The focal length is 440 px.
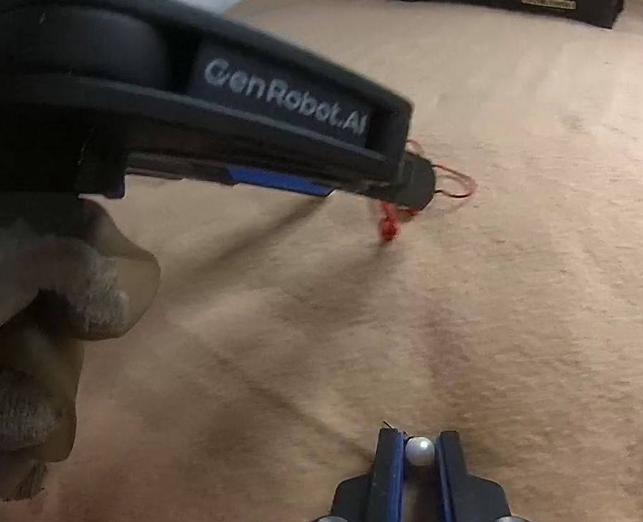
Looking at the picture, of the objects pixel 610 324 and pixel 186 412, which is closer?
pixel 610 324

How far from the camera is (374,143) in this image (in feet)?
0.280

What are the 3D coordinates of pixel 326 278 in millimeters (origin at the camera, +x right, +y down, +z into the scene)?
(2, 7, 166)

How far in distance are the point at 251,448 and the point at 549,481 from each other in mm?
90

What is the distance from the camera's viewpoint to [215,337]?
0.164 metres

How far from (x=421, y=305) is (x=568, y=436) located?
2.53 inches

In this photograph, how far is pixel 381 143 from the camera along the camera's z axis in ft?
0.280

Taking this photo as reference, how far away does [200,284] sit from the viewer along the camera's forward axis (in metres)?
0.186

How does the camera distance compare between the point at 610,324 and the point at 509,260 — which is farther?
the point at 509,260

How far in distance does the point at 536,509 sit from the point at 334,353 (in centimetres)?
7.9

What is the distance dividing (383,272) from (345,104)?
0.090 meters

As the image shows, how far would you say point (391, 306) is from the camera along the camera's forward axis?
14.8 centimetres

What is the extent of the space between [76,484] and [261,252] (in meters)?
0.123

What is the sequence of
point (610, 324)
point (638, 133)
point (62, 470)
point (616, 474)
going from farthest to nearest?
point (638, 133), point (62, 470), point (610, 324), point (616, 474)

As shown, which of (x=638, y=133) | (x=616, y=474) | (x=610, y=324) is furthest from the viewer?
(x=638, y=133)

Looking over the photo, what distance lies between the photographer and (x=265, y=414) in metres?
0.136

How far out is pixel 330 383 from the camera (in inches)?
5.37

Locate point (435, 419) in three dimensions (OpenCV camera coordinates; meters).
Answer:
(0.032, 0.045, 0.118)

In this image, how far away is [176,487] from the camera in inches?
5.04

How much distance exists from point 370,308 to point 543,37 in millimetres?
268

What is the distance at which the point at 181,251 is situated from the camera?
20.5cm

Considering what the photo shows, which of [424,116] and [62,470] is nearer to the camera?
[62,470]

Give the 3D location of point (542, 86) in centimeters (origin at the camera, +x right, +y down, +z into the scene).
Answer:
(12.1, -10.6, 22.1)
